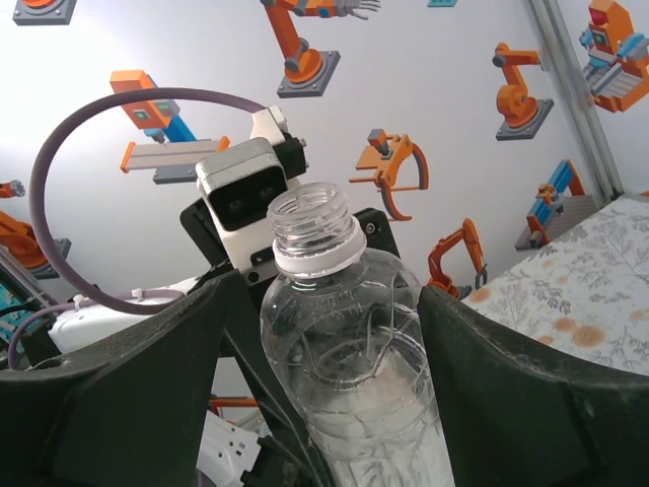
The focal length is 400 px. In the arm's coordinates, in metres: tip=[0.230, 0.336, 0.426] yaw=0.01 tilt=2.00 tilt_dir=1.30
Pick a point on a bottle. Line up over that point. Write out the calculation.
Bottle: at (345, 336)
Spot straight below the gripper: (321, 293)
Gap right in the picture ≈ 0.002 m
Gap up in the picture ≈ -0.011 m
Picture right, in the arm's axes = (cos(yaw), sin(yaw)) = (cos(0.01), sin(0.01)) = (1.000, 0.010)
Picture up, in the arm's axes = (-sin(yaw), cos(yaw)) = (-0.010, 1.000)
Move = gap right × picture right + gap up × picture up = 0.002 × (1.000, 0.010) + (-0.011) × (-0.010, 1.000) = (0.002, -0.011) m
New position = tip + move = (0.230, 0.336) + (0.002, -0.011) = (0.232, 0.325) m
Length of the move = √(0.002² + (-0.011)²) = 0.011 m
Lined up already (within 0.02 m)? 0.011 < 0.02, so yes
